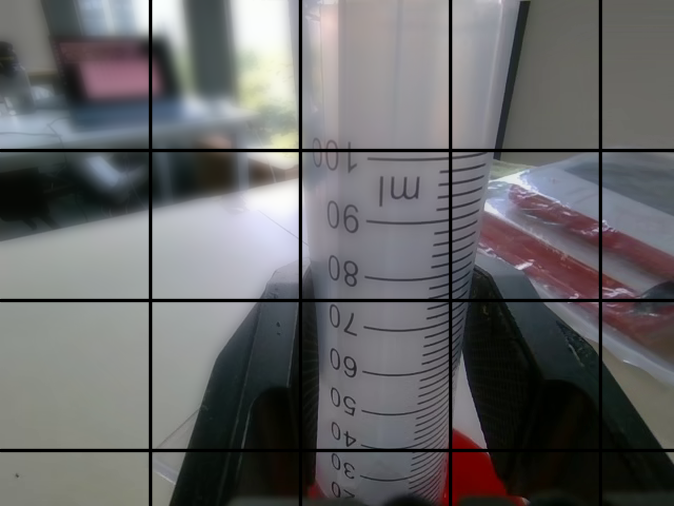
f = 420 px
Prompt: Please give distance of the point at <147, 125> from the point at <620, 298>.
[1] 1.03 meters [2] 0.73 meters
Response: 1

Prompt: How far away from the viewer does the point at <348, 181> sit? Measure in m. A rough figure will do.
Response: 0.07 meters

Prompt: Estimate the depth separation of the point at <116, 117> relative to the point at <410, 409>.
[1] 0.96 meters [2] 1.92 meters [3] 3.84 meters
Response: 1

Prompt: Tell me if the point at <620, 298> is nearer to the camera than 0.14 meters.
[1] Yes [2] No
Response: 2

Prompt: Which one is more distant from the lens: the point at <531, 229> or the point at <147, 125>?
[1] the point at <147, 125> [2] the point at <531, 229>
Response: 1

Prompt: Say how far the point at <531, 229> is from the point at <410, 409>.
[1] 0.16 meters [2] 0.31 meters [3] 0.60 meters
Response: 2

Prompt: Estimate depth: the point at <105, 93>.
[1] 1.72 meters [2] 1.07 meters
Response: 2

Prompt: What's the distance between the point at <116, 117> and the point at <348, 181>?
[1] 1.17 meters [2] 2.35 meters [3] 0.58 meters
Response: 1

